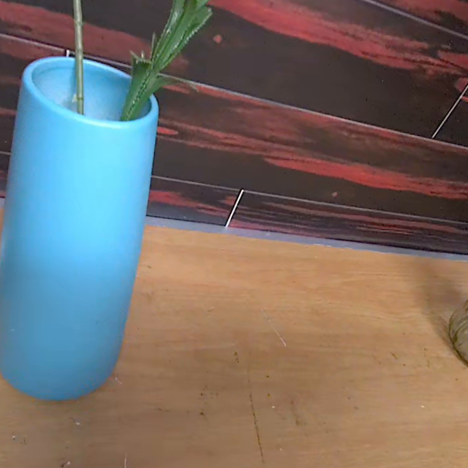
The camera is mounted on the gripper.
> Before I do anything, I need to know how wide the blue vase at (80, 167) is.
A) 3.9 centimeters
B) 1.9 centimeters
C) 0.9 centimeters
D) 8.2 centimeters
D) 8.2 centimeters
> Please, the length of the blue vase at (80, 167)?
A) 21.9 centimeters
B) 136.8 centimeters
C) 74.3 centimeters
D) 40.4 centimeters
A) 21.9 centimeters
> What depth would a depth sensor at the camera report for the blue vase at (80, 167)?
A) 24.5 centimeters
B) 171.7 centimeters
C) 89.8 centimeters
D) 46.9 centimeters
A) 24.5 centimeters
